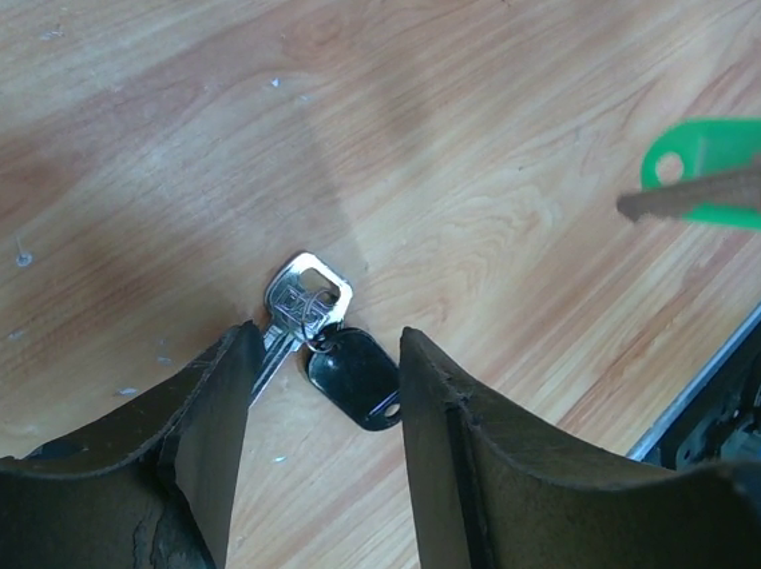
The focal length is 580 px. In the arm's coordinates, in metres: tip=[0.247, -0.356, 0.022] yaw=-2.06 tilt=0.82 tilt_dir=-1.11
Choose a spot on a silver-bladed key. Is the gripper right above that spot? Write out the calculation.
Silver-bladed key: pixel (304, 302)
Spot straight below the gripper: (301, 324)
Gap right in the image ~ 0.001 m
Gap up in the image ~ 0.006 m
Image right, in the arm's axes = (cos(yaw), sin(yaw)) = (cos(-2.06), sin(-2.06)) = (-0.470, -0.883)
Image up, in the arm's axes = (-sin(yaw), cos(yaw)) = (0.883, -0.470)
Move = gap right * image right + gap up * image up = 0.001 * (-0.470, -0.883) + 0.006 * (0.883, -0.470) = (0.005, -0.004) m
Goal = tip + move = (0.247, -0.356) + (0.005, -0.004) = (0.252, -0.360) m
Distance to move = sqrt(0.005**2 + (-0.004)**2) = 0.006 m
Lined up (within 0.02 m)? 0.006 < 0.02, so yes
